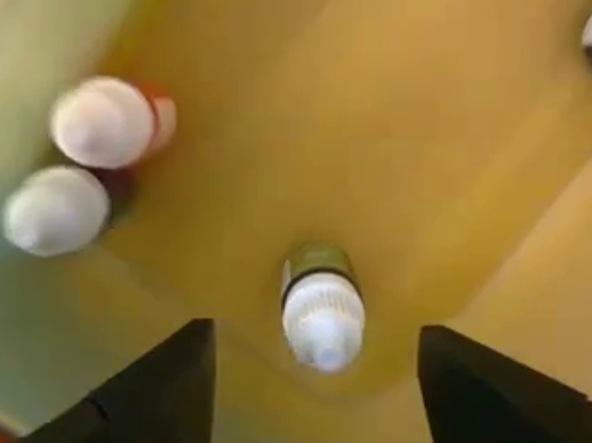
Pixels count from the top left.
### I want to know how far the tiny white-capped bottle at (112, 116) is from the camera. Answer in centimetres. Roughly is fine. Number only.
11

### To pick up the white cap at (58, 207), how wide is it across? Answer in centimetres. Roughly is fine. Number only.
2

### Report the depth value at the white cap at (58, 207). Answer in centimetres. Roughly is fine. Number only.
11

